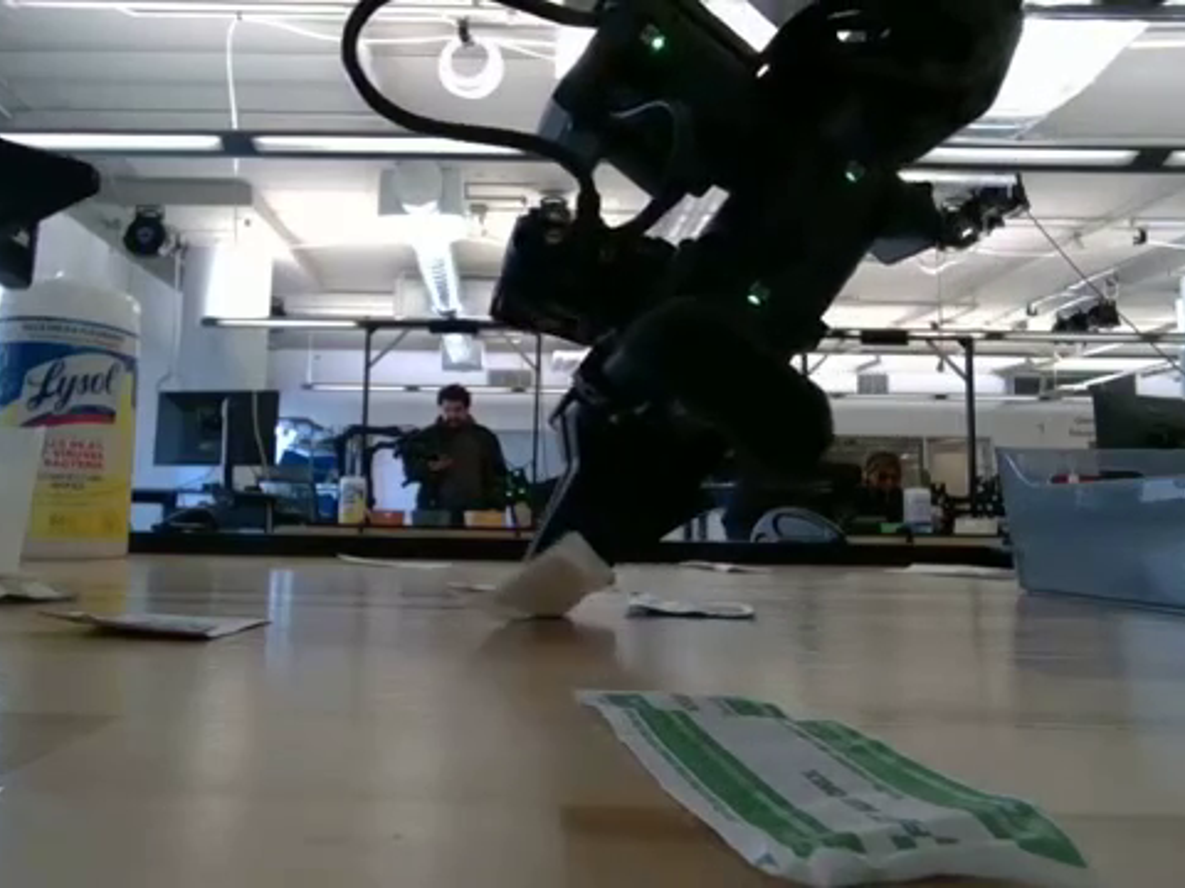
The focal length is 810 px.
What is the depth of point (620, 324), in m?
0.289
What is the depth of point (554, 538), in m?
0.287
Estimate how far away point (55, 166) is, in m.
0.367
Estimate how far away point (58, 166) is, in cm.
36.8
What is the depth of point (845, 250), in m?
0.291
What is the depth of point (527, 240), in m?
0.273
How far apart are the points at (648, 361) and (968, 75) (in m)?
0.186
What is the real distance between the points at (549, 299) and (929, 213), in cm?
14.9
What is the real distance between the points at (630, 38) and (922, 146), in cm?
12.7
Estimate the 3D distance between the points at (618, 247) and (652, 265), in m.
0.027
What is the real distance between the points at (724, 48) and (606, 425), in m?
0.151
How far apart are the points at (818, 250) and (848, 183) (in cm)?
2.6
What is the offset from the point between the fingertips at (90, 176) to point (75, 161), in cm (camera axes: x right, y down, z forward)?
-0.4, -0.5, -0.5
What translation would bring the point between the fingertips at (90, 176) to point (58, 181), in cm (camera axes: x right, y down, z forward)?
-1.1, 0.5, -0.8
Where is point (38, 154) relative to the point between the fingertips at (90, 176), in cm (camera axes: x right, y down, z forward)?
-1.9, -0.7, -1.0
